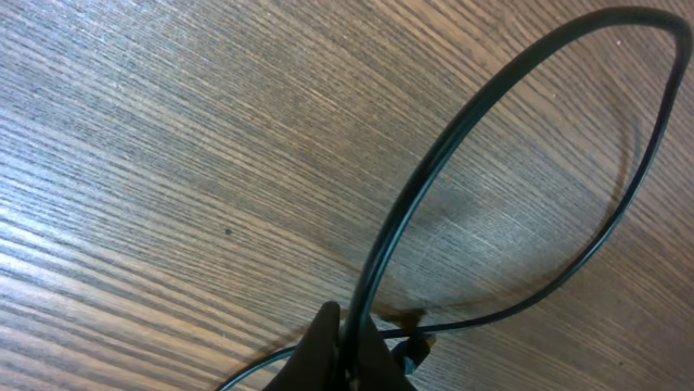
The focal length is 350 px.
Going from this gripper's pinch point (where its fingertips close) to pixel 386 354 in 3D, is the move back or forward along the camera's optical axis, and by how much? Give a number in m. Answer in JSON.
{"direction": "back", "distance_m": 0.030}

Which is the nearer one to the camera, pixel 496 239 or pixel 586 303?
pixel 496 239

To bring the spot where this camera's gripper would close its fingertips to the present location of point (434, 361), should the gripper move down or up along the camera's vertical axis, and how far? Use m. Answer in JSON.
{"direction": "down", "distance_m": 0.046}

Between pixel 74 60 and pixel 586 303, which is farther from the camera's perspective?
pixel 586 303

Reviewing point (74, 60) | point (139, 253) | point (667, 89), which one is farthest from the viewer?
point (667, 89)

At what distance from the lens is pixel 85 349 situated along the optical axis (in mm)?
130

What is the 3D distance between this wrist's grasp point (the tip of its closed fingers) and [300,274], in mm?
48

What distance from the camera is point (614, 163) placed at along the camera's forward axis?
0.16 meters

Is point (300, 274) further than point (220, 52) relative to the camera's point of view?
Yes

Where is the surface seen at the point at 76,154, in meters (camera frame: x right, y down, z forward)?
(-0.086, -0.013, 0.111)

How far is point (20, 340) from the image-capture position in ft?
0.41

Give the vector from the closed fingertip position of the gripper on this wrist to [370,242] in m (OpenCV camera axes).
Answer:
(0.010, -0.015, 0.048)

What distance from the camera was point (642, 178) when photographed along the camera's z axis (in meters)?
0.16

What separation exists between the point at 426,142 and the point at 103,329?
0.14 metres

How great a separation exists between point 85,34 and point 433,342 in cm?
17.8

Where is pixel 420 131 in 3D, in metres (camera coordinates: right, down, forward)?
(0.027, -0.025, 0.134)

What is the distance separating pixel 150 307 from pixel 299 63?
0.10 meters

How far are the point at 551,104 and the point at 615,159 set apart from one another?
0.05 metres

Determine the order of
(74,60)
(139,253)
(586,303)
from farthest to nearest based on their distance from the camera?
1. (586,303)
2. (139,253)
3. (74,60)

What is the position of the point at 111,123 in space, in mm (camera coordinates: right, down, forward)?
(-75, -23, 110)

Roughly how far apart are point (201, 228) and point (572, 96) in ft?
0.51

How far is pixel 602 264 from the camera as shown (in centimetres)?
17.6

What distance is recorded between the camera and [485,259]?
158 mm

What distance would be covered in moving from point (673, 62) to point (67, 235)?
0.25m

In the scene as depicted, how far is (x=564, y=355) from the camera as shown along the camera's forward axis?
19.0cm

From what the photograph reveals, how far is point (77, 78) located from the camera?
0.10 m

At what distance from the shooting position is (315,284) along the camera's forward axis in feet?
0.47
